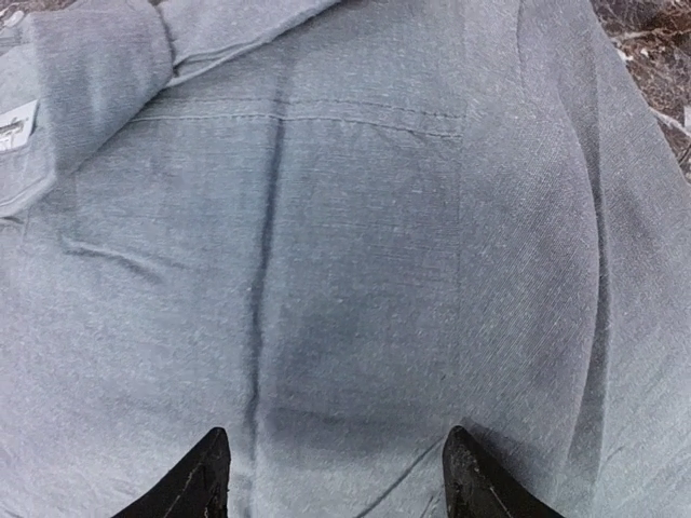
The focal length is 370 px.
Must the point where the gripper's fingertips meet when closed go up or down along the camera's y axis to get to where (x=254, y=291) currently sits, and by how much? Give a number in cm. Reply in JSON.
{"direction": "up", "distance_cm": 4.2}

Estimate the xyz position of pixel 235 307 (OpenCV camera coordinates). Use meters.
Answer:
(-0.031, 0.015, 0.111)

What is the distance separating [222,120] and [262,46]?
0.030 metres

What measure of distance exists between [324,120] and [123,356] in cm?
10.7

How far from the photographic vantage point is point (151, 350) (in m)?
0.114

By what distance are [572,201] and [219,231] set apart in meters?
0.114

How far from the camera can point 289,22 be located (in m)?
0.111

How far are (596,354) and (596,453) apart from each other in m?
0.040

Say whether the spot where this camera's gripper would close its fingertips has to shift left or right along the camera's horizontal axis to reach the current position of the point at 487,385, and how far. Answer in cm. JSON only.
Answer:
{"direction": "right", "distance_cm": 4.7}

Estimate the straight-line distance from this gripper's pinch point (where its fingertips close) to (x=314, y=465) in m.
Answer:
0.023

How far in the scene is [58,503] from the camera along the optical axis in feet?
0.393

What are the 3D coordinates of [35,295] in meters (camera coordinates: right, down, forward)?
(-0.127, 0.015, 0.120)

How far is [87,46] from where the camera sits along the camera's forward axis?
8.9 centimetres

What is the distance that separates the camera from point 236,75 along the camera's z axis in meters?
0.113

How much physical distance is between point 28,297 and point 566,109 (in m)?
0.223

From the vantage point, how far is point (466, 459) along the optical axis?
2.96 inches

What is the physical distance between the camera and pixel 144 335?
115 mm

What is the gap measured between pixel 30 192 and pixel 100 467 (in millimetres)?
122

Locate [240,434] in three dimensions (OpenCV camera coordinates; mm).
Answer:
(-32, 58, 111)

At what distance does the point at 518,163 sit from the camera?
10.4cm

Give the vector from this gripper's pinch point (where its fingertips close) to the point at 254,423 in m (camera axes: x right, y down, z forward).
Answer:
(-0.027, 0.001, 0.017)

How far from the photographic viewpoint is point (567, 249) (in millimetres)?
102
